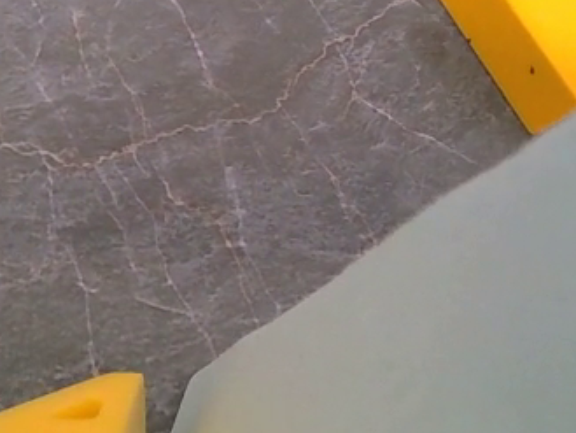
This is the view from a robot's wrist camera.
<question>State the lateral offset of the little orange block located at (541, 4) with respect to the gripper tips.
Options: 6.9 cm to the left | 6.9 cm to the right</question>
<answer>6.9 cm to the right</answer>
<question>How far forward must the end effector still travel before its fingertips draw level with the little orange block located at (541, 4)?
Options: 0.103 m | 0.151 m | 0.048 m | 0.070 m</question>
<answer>0.070 m</answer>
